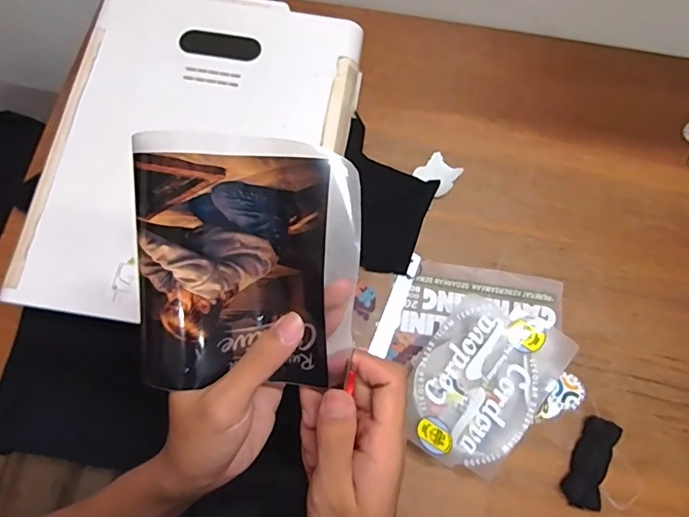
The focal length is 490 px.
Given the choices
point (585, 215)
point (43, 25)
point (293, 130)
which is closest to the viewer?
point (293, 130)

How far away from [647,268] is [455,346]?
37.6 centimetres

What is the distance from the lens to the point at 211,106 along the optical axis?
0.700 metres

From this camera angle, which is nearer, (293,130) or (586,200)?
(293,130)

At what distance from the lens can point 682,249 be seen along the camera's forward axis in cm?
85.0

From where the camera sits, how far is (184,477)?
0.280 meters

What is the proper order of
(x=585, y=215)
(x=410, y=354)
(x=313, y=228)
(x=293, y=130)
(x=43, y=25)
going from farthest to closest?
(x=43, y=25), (x=585, y=215), (x=410, y=354), (x=293, y=130), (x=313, y=228)

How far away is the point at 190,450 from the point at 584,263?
750mm

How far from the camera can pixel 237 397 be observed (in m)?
0.260

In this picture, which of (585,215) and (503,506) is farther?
(585,215)

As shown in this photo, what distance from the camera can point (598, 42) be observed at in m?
0.981

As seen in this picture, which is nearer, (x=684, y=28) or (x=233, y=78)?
(x=233, y=78)

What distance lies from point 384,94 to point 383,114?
1.81 inches

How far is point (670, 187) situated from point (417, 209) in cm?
45.9

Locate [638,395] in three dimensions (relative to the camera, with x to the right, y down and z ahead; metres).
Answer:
(0.460, 0.214, 0.775)

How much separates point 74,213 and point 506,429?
2.216 ft

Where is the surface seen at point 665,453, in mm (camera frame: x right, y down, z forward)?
(489, 296, 755)

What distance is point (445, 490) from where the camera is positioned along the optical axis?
28.55 inches

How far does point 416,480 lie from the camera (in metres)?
0.728

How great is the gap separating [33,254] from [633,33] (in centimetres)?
110.2

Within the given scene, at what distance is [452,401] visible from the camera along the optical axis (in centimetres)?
73.8

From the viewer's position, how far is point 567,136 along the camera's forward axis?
0.906 m

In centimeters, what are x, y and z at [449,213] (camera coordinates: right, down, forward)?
(18.0, -7.7, 84.2)
